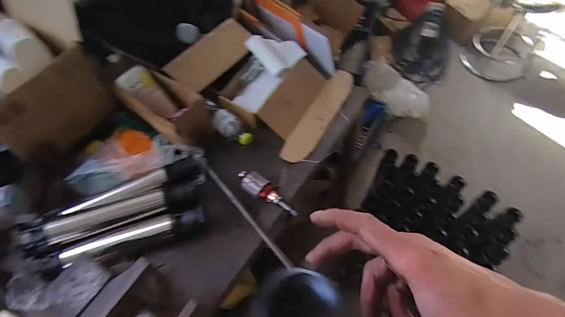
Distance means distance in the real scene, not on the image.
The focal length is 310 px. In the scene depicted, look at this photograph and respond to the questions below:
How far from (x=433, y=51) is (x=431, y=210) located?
136.3cm

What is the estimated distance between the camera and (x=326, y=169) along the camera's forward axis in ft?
4.213

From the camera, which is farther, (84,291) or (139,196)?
(139,196)

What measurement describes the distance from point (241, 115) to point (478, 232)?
0.883 metres

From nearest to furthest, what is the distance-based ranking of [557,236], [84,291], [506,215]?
[84,291] < [506,215] < [557,236]

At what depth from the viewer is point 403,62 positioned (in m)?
2.122

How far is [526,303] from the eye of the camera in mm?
209

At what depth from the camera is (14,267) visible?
2.235 feet

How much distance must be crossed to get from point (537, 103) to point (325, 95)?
1.678 meters

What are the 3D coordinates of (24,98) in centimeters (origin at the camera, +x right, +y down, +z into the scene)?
(-55.9, -13.0, 67.7)

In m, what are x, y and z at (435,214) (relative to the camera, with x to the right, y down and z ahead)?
(0.547, 0.200, 1.117)

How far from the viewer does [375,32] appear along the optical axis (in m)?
2.130

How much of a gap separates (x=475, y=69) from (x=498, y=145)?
0.569 meters

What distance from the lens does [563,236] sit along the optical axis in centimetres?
136.9

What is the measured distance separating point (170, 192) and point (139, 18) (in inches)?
20.10

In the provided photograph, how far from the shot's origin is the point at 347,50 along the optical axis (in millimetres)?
2065

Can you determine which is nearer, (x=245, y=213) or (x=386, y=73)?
(x=245, y=213)

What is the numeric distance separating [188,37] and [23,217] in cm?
62.9

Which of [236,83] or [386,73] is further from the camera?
[386,73]

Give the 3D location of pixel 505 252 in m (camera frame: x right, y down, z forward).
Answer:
(0.742, 0.311, 1.039)

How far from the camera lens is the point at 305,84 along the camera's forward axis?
0.939 meters

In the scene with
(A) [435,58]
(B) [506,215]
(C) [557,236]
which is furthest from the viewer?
(A) [435,58]

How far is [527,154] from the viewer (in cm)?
160.9
